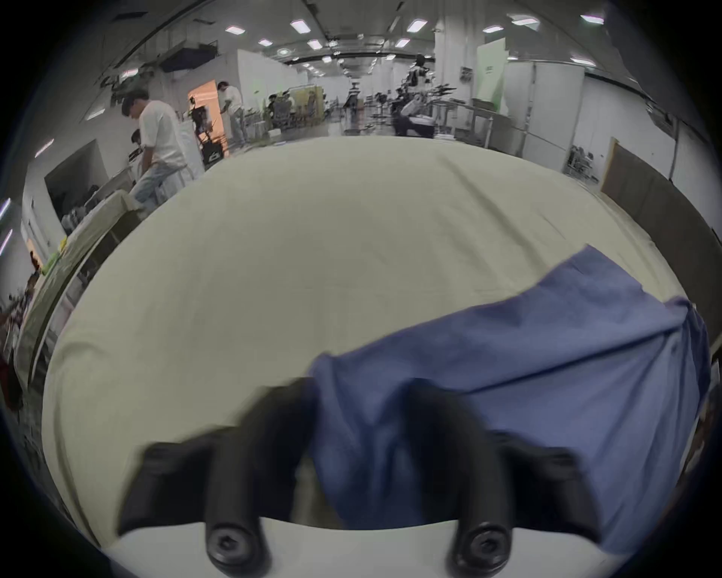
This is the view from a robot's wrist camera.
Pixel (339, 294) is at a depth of 15.1 cm.
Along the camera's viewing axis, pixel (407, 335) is 12.5 cm out.
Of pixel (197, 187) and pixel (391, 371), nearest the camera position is pixel (391, 371).
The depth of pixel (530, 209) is 25.5 cm.
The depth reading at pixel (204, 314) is 14.1 cm.
